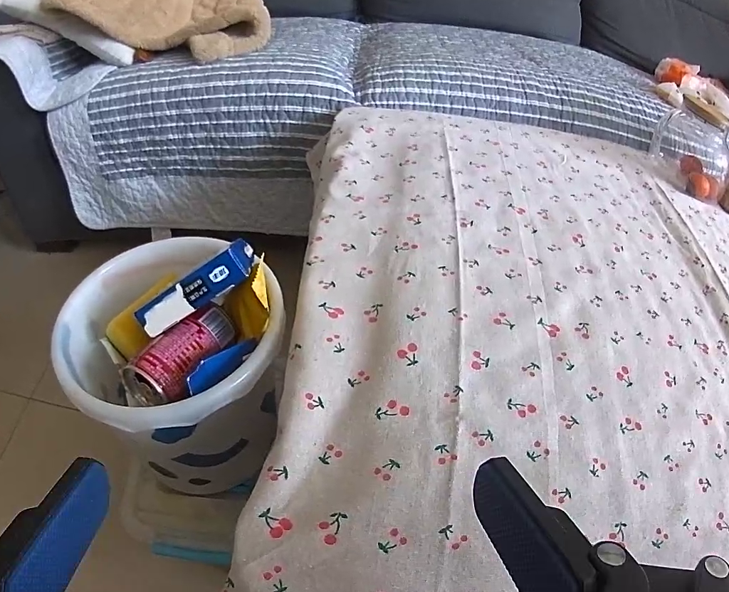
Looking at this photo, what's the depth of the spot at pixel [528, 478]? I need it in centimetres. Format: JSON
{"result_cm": 20.7}
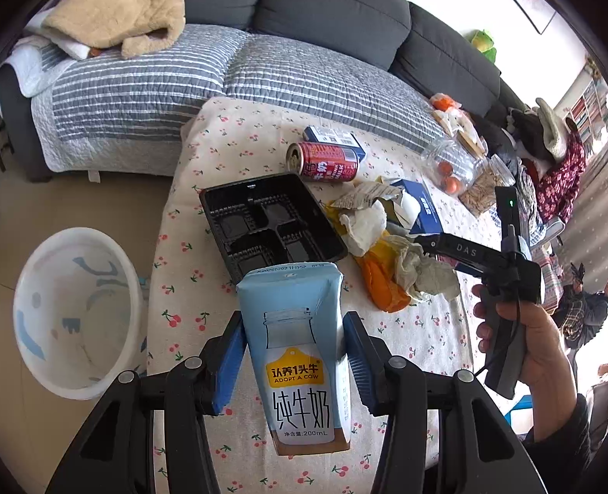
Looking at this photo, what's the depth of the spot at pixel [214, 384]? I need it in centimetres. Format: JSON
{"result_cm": 6.5}
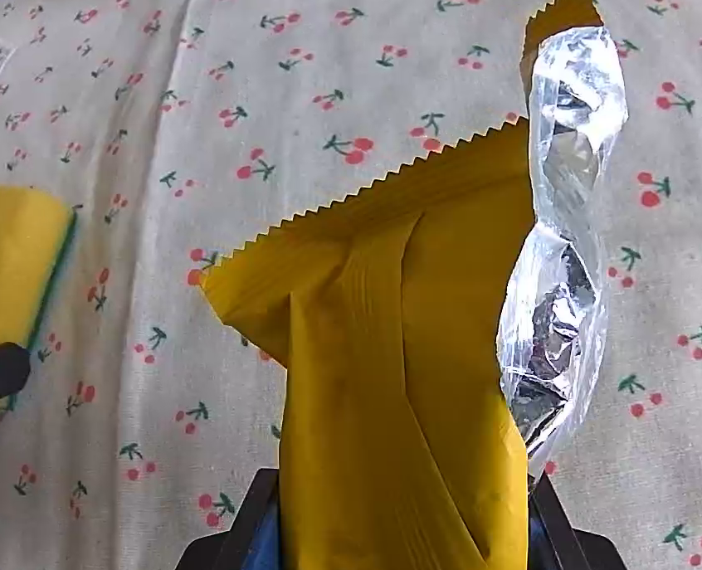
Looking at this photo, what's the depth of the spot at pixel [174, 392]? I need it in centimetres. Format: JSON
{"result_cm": 19.5}
